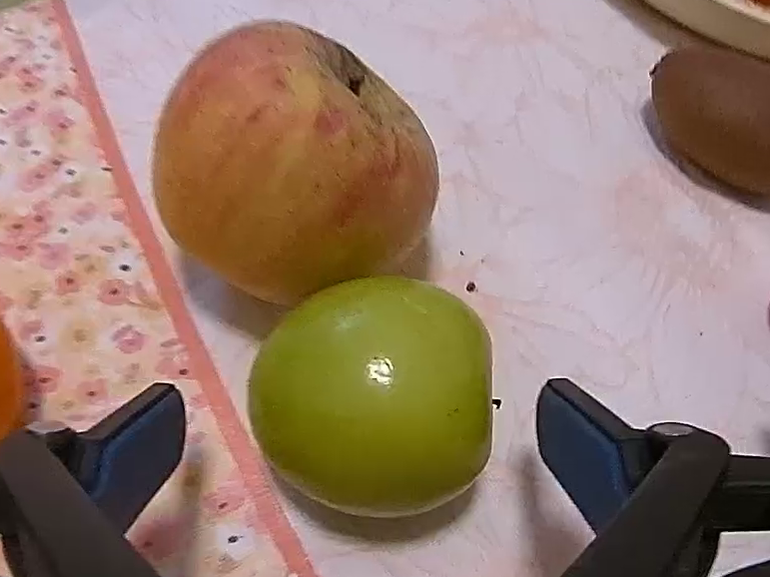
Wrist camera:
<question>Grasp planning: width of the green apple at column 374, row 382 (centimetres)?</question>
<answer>5.1 cm</answer>
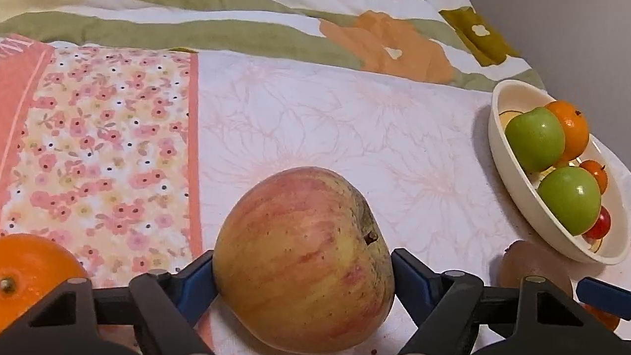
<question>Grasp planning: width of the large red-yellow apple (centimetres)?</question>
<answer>5.9 cm</answer>
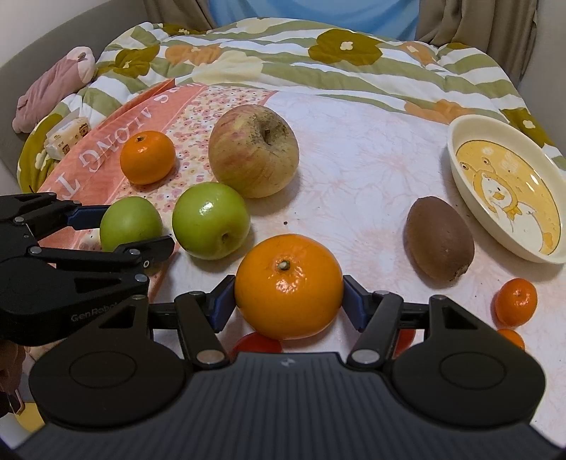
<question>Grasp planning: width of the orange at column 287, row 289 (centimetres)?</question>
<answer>5.2 cm</answer>
